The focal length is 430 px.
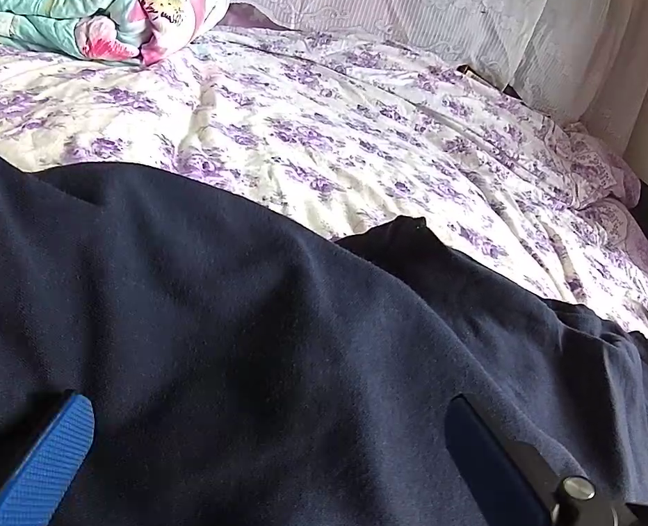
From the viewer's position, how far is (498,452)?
86mm

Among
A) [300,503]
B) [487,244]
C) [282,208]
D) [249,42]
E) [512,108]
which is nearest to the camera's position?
[300,503]

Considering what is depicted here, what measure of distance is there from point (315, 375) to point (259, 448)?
0.026m

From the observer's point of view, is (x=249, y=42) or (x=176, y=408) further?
(x=249, y=42)

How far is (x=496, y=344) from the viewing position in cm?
21.4

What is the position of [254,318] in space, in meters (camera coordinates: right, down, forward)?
(-0.020, 0.016, 0.124)

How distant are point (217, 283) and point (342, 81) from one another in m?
0.605

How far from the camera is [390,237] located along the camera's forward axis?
24.2 centimetres

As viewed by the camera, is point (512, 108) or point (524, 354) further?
point (512, 108)

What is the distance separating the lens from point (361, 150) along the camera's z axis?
1.444 feet

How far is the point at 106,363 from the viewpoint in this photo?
0.096 meters

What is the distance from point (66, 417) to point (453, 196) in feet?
1.402

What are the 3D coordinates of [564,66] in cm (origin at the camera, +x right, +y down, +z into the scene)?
(55.1, -43.6, 77.3)

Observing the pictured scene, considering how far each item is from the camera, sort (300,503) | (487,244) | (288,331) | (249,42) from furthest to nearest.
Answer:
(249,42), (487,244), (288,331), (300,503)

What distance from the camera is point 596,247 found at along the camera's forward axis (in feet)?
1.990

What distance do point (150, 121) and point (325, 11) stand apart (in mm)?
599

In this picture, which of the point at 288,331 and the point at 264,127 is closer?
the point at 288,331

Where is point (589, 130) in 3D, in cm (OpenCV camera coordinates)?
(66.9, -32.9, 88.0)

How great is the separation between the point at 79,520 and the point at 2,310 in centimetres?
5.5

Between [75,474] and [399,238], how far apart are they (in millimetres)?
200

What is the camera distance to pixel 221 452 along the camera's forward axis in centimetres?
9.9

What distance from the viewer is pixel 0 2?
0.291 metres

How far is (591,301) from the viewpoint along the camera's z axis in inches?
15.69
